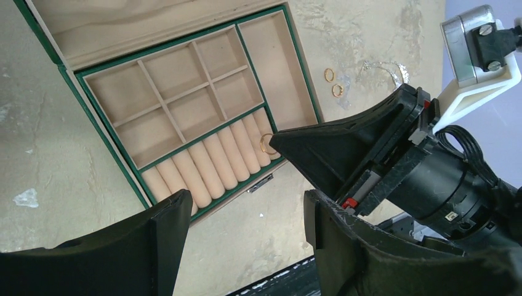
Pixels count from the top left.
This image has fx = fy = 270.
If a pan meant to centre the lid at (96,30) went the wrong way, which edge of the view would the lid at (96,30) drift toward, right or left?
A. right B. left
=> B
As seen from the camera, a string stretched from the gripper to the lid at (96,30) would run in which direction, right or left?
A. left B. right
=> A
